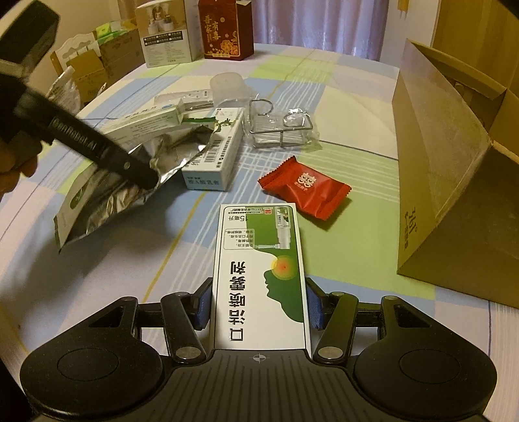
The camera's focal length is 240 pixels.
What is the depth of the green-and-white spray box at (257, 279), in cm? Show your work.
Real size ≈ 4.8 cm
Edges: (213, 279), (305, 279)
Size in the image = 305 - 213 = 92 px
Distance = focal length × real size / size in the image = 240 × 4.8 / 92 = 12.5 cm
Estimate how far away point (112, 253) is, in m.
0.19
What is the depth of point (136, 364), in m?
0.05
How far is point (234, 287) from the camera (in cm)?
12.2
